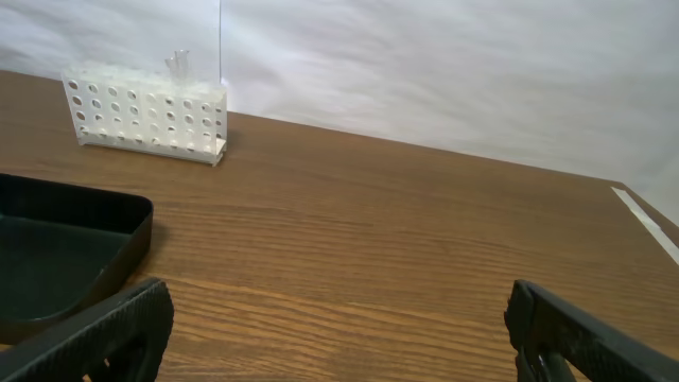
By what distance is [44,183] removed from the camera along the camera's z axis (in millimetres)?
309

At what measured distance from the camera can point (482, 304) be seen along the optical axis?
337mm

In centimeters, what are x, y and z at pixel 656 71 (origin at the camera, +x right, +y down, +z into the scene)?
(50.4, -19.5, 54.7)

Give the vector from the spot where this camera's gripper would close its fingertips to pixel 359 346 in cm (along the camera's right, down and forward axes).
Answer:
(1.6, 9.0, 17.5)

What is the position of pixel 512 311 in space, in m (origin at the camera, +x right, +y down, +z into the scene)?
(0.049, 0.033, 0.096)

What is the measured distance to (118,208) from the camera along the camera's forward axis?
12.44 inches

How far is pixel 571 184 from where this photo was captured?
615 millimetres

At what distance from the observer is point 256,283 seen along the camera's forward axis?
30.8 cm

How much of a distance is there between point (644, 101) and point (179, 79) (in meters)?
0.72

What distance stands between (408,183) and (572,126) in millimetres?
334

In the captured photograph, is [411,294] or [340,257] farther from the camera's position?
[340,257]

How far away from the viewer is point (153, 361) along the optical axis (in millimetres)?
91

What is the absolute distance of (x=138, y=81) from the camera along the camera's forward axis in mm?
424

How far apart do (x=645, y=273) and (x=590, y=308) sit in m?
0.14

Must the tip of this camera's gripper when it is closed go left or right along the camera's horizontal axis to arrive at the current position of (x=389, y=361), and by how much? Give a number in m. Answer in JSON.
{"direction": "right", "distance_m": 0.040}

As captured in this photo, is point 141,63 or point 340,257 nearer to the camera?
point 340,257

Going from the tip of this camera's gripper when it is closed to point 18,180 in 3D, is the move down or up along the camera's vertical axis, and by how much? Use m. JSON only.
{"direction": "up", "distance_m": 0.043}

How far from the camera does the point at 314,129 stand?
61.1 centimetres

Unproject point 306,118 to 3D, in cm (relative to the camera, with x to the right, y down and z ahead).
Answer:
(-5.7, -13.5, 61.8)

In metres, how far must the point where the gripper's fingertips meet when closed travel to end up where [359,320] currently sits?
0.21

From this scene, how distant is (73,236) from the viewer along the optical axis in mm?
315

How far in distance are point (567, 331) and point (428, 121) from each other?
0.57 m

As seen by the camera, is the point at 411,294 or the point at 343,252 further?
the point at 343,252

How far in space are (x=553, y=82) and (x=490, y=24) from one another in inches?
5.78

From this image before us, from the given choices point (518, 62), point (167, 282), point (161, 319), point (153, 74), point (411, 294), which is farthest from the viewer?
point (518, 62)

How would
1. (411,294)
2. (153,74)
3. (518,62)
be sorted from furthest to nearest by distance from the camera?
(518,62), (153,74), (411,294)
